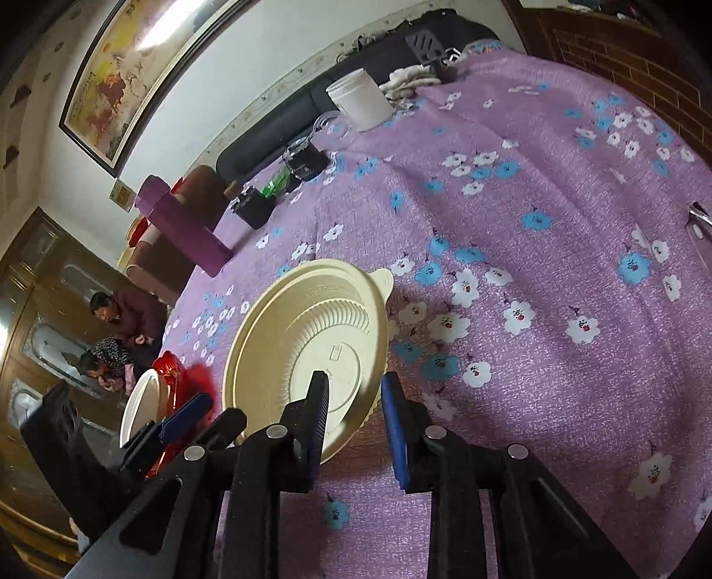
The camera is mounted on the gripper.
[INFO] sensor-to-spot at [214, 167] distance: 172.9 cm
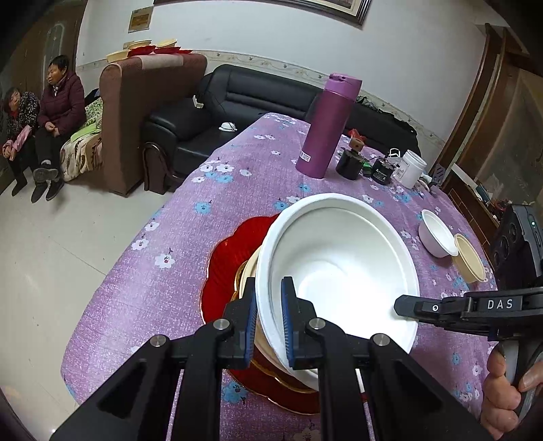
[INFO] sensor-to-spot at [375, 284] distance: 16.9 cm
